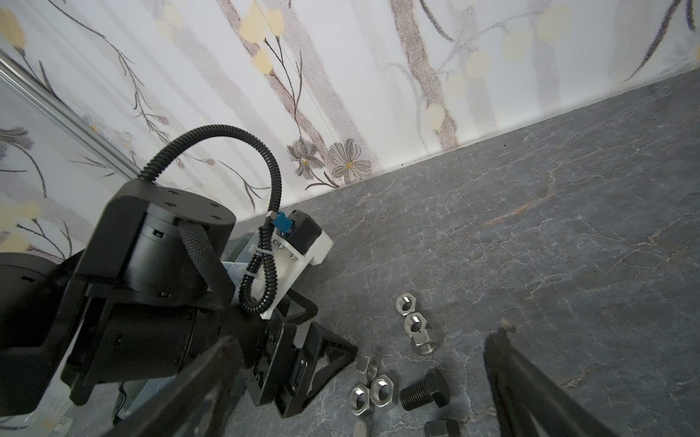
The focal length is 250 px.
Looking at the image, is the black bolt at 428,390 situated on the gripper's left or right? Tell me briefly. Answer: Hmm, right.
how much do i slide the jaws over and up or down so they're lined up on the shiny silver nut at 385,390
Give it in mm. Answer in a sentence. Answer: Slide 28mm to the right and 170mm down.
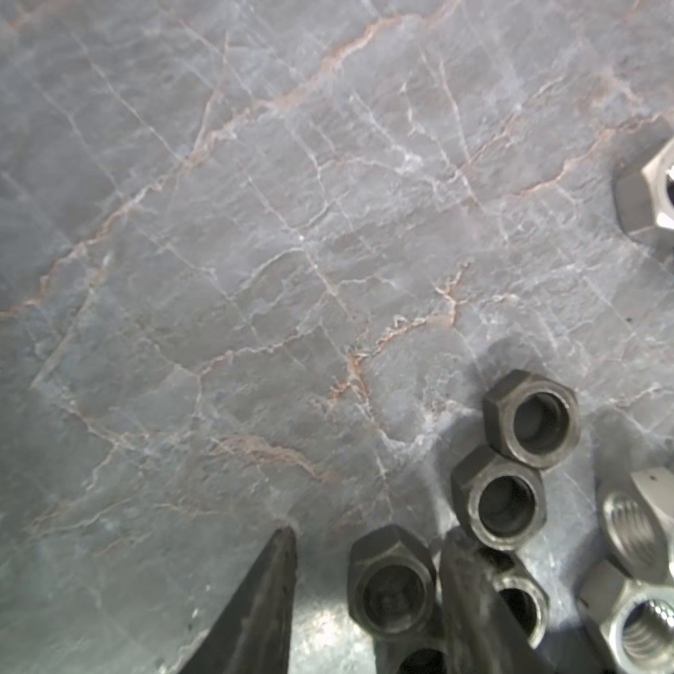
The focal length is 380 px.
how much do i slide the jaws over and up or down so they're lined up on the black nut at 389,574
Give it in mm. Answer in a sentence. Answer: Slide 6mm to the right and 1mm down.
